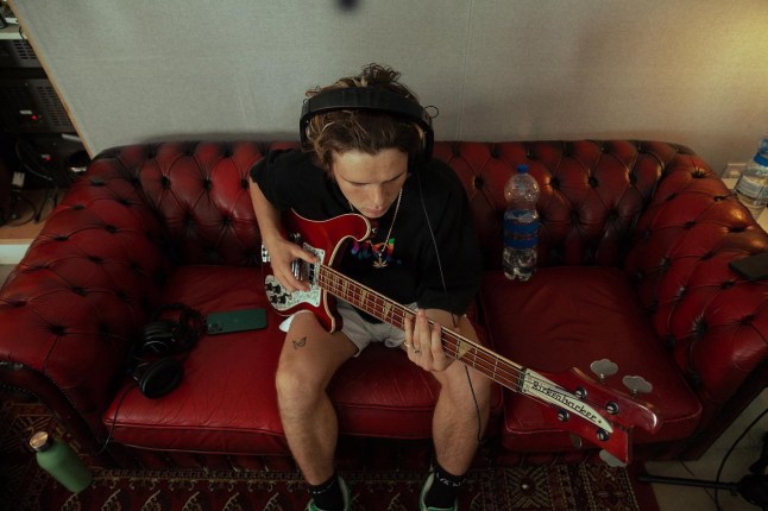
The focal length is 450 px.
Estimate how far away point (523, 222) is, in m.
1.546
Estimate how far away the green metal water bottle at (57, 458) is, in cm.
130.0
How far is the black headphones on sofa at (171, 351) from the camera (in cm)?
129.5
